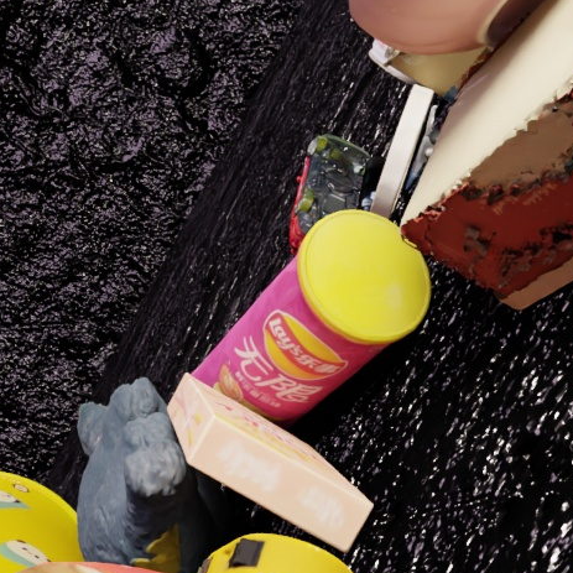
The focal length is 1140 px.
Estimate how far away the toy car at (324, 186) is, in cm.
82.0
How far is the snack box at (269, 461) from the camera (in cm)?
56.4
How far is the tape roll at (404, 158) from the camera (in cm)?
70.7
